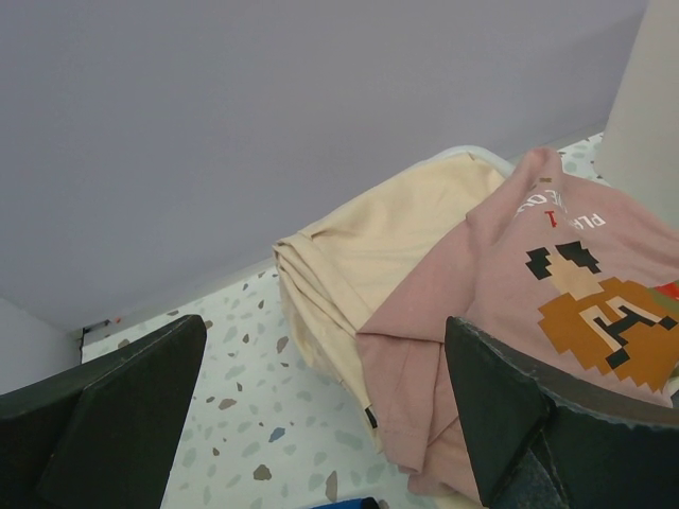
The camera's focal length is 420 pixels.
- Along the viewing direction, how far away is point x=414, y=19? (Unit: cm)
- Approximately 39.8 centimetres
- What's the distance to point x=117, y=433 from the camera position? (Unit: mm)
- Approximately 91 millimetres
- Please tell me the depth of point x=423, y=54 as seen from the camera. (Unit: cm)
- Approximately 43.0 centimetres
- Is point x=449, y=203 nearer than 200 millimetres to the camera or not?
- No
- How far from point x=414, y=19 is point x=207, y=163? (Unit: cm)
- Approximately 25.9 centimetres
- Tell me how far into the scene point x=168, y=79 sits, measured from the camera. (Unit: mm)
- Approximately 375 millimetres
